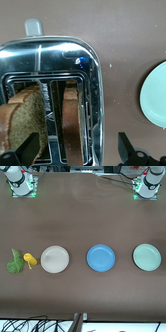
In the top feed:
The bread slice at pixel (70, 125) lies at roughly 150 mm from the camera.
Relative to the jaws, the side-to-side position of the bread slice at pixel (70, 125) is 9 mm left.
